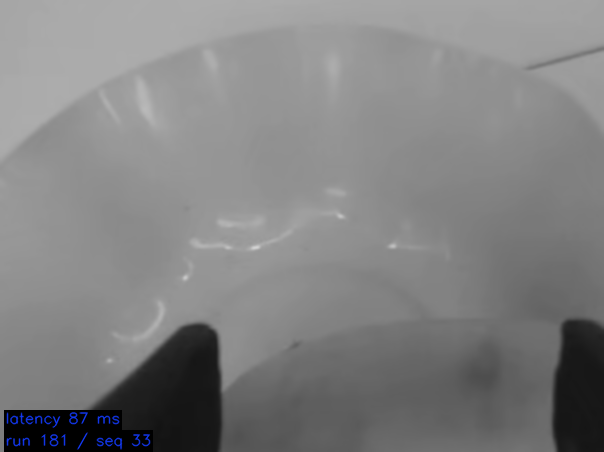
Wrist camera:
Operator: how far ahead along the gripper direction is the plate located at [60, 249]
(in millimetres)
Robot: 105
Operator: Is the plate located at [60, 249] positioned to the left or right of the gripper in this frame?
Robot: left
